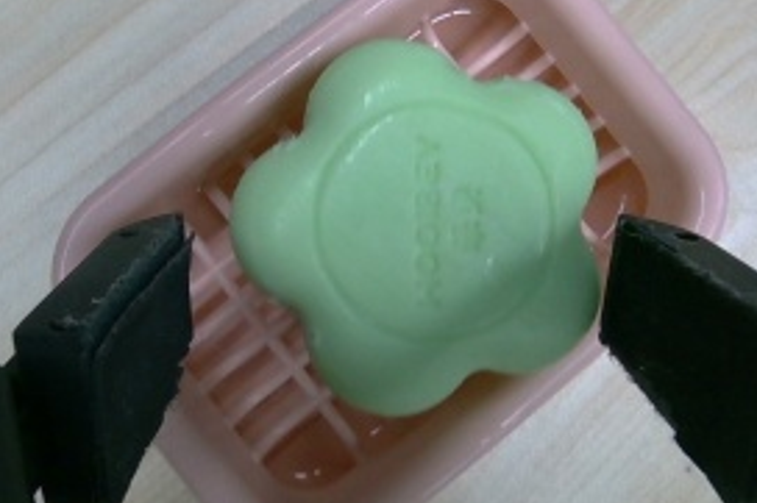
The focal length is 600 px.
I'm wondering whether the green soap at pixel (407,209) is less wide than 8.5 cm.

Yes.

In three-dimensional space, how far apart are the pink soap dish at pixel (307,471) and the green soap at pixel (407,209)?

6.8 cm.

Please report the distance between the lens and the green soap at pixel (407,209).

9.7 cm.

